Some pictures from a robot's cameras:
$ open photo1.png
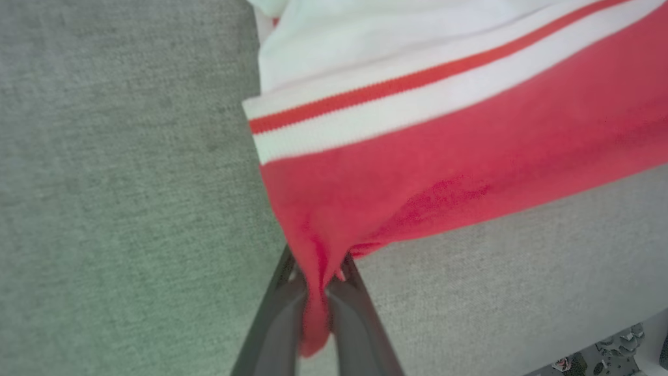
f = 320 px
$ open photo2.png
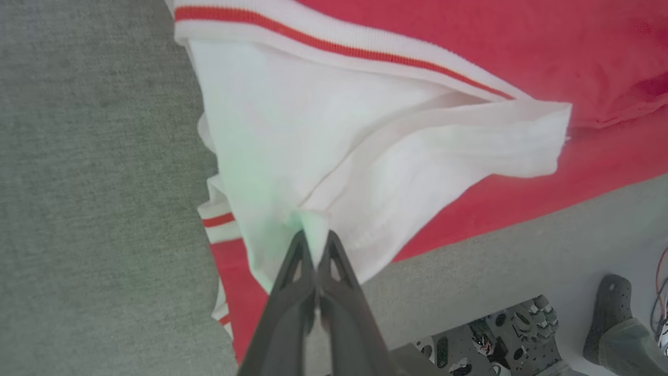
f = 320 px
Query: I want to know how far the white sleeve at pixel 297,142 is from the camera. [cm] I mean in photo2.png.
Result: 13.3 centimetres.
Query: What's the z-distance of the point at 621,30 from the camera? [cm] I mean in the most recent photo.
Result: 21.5 centimetres.
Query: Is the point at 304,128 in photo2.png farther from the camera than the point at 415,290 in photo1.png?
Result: Nope.
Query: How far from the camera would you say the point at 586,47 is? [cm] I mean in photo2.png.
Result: 20.5 centimetres.
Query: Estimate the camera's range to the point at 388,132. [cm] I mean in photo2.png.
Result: 14.8 centimetres.
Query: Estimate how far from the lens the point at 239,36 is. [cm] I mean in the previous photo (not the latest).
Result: 11.0 centimetres.
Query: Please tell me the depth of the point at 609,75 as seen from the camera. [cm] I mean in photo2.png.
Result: 21.3 centimetres.
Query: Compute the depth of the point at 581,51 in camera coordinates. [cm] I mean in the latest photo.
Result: 20.3 centimetres.
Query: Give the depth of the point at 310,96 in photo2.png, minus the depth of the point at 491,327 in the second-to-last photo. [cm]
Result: -3.5 centimetres.
